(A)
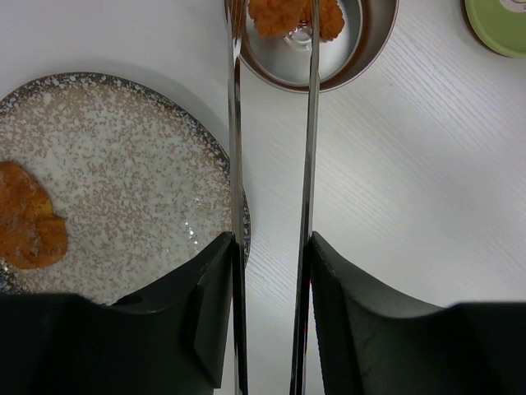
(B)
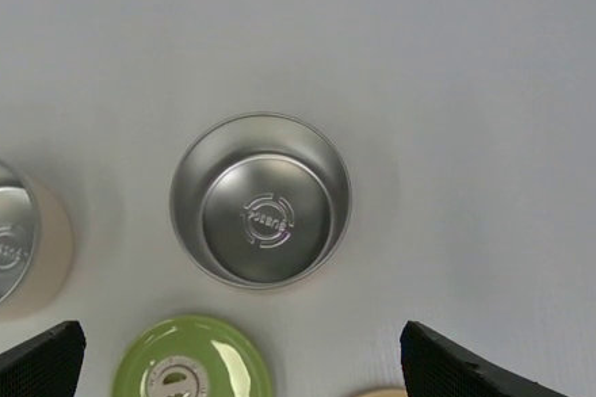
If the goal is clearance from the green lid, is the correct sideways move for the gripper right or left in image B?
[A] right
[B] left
A
